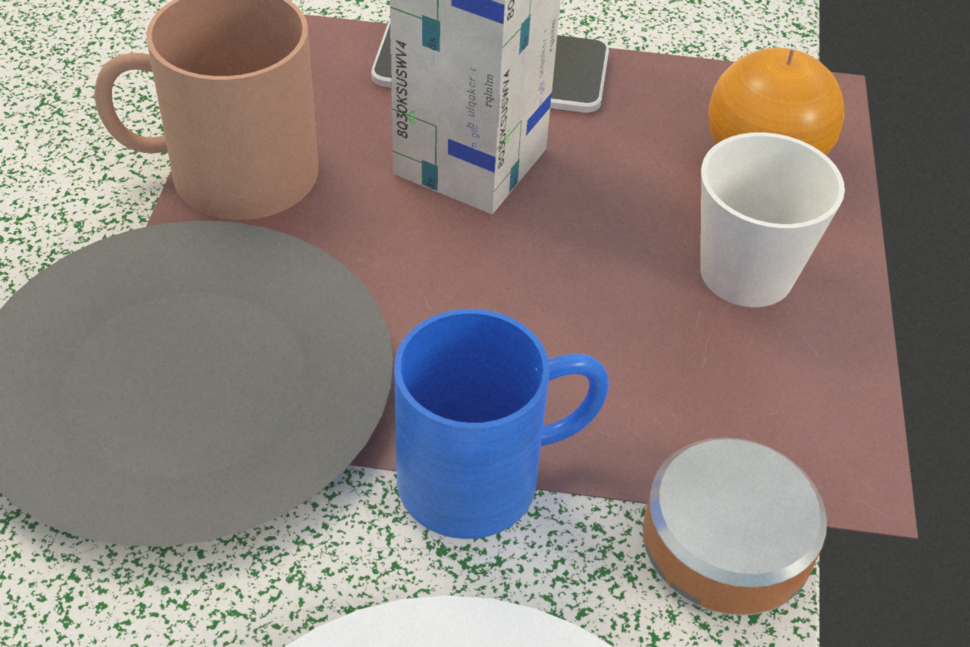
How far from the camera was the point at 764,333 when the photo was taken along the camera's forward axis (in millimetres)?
732

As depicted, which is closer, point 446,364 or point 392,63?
point 446,364

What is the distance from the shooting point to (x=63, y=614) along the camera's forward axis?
1.961 ft

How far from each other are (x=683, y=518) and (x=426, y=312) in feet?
0.678

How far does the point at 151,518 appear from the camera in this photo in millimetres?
619

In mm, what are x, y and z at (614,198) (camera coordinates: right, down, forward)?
(82, -79, 804)

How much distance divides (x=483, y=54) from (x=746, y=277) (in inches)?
7.64

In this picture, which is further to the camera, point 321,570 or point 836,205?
point 836,205

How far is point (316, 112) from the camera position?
849 mm

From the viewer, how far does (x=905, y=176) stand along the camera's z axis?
2254 millimetres

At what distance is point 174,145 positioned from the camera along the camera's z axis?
2.474 feet

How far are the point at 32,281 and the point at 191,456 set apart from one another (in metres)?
0.151

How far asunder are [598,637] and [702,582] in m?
0.056

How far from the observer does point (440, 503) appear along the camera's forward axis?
0.613 m

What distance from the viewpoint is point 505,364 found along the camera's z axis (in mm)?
632

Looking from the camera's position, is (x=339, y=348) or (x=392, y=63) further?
(x=392, y=63)

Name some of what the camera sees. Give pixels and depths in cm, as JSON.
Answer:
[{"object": "mug", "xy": [229, 120], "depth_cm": 72.0}]

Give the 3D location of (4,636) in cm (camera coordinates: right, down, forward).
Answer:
(-22.2, 14.4, 58.9)
